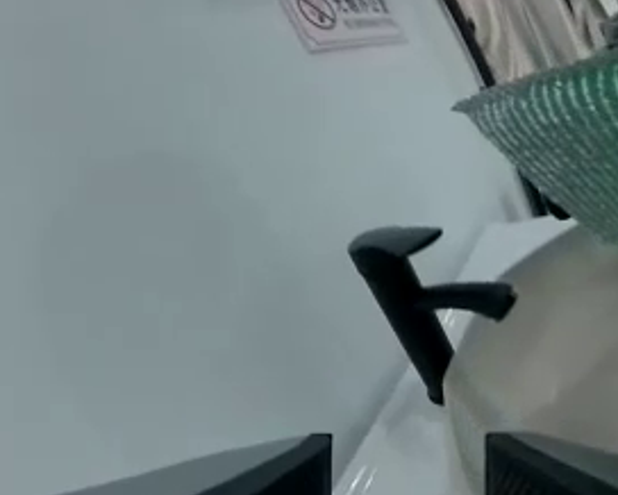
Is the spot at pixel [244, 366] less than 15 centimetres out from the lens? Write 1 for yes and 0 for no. 0
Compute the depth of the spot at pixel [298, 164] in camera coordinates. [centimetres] 36.8 centimetres
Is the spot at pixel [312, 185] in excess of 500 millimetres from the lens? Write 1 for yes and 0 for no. 0
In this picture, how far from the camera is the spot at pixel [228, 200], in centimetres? 31.7 centimetres
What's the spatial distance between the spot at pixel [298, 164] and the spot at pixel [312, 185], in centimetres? 2.6 centimetres
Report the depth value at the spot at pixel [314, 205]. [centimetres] 37.1 centimetres
